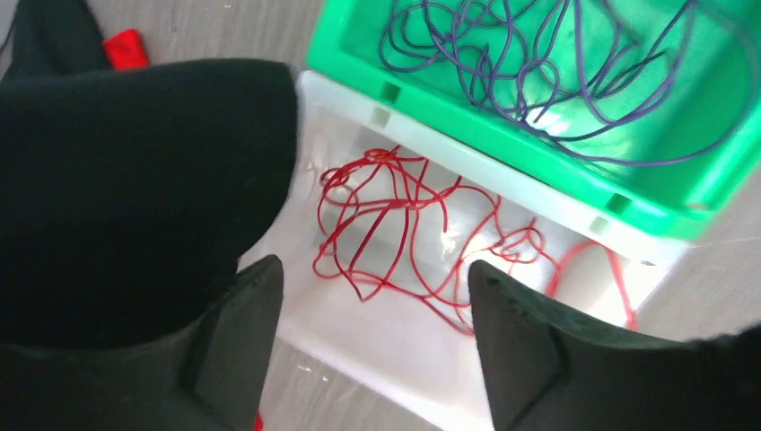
Compute the distance from the fingertips to the white bin at 381,338. 2.7 in
